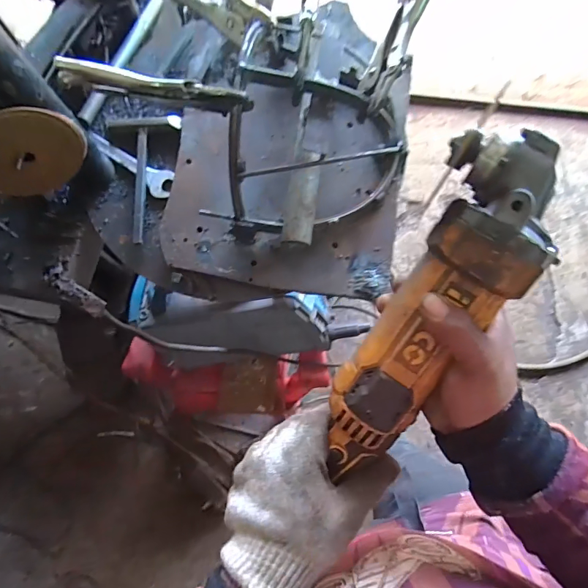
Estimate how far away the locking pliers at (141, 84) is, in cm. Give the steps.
Opposite edges: (54, 67), (253, 105)
Actual size across the line of sight ≈ 19.4 cm
Size in the image = √((253 − 54)² + (105 − 67)²) = 203 px
Focal length ≈ 420 px
Distance = focal length × actual size / size in the image = 420 × 19.4 / 203 = 40.1 cm
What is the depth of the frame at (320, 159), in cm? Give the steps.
Opposite edges: (228, 148), (404, 148)
Actual size across the line of sight ≈ 19.4 cm
Size in the image = 404 − 228 = 176 px
Distance = focal length × actual size / size in the image = 420 × 19.4 / 176 = 46.3 cm
